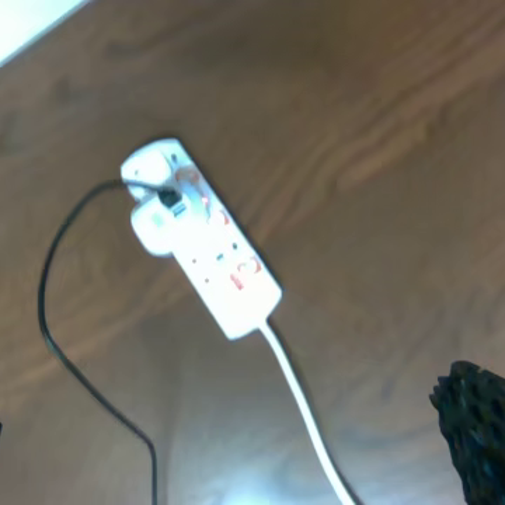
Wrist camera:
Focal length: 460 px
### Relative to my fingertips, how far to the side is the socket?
left: 0.4 inches

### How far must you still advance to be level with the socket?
about 12.2 inches

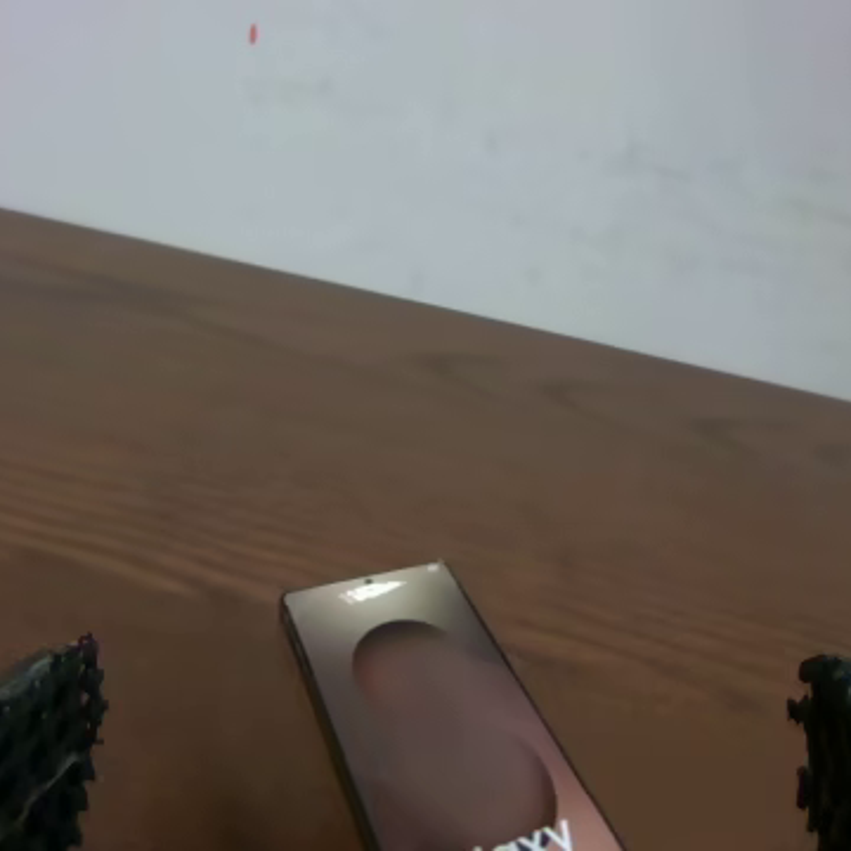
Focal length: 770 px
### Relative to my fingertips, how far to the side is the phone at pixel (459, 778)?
left: 0.1 inches

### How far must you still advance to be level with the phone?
about 4.4 inches

